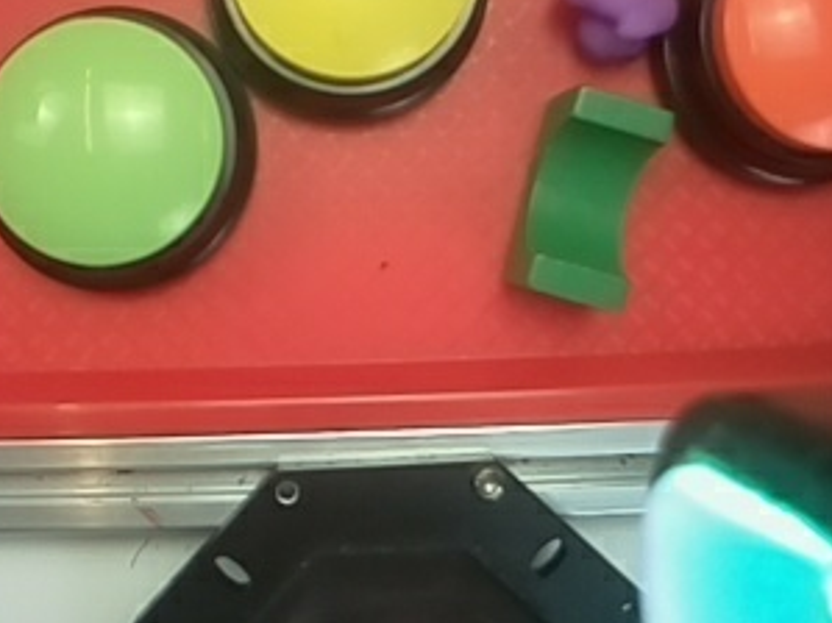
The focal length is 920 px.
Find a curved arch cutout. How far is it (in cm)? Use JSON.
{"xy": [582, 196], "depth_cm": 27.9}
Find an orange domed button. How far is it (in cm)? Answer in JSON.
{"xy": [825, 43], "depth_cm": 25.9}
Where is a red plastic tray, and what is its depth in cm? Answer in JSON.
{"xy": [301, 346], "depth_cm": 29.0}
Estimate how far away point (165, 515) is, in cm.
28.3
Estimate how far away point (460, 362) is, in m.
0.289
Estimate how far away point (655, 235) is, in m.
0.293
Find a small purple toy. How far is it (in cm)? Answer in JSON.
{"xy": [610, 6], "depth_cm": 26.8}
